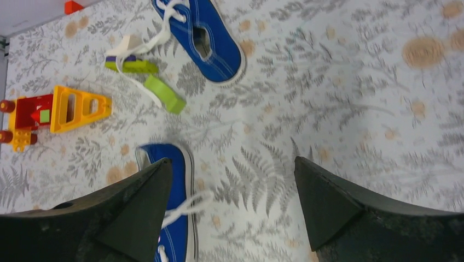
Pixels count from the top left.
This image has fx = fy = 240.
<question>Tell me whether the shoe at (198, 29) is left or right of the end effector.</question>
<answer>left</answer>
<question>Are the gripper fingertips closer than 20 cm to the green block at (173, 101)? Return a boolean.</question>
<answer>false</answer>
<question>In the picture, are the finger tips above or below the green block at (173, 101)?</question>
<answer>below</answer>
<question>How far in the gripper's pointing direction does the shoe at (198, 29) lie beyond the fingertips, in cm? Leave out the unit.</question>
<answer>24.3</answer>
